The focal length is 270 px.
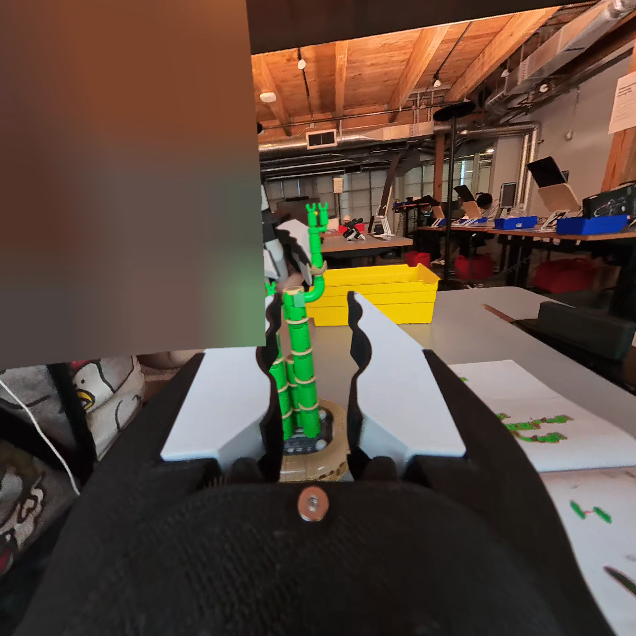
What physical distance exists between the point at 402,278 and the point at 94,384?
697mm

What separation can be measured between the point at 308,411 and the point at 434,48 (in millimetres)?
5393

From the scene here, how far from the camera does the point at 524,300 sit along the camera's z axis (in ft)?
2.231

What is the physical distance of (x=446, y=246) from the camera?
3.166 meters

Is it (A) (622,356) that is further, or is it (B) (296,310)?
(A) (622,356)

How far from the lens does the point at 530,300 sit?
67.6cm

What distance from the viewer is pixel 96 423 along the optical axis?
0.897ft

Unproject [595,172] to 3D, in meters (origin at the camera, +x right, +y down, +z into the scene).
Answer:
(4.898, -2.568, 4.717)

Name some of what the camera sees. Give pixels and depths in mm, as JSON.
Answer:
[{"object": "open instruction booklet", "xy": [516, 413], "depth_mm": 310}, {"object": "green bamboo model", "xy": [302, 378], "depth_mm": 216}, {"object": "curved green branch", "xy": [316, 261], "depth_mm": 189}, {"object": "yellow bin", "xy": [378, 292], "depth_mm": 581}]

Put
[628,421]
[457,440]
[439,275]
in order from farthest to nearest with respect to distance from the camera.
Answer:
[439,275] → [628,421] → [457,440]

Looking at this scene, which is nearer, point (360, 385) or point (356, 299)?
point (360, 385)

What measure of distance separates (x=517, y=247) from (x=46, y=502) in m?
3.642

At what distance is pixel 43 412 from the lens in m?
0.220

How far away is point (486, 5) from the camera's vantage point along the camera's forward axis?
2.137 meters

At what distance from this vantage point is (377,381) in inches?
3.21

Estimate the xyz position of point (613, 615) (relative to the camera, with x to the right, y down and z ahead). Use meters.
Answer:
(0.172, 0.173, 0.155)

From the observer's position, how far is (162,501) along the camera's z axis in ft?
0.177

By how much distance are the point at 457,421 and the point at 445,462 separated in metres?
0.013
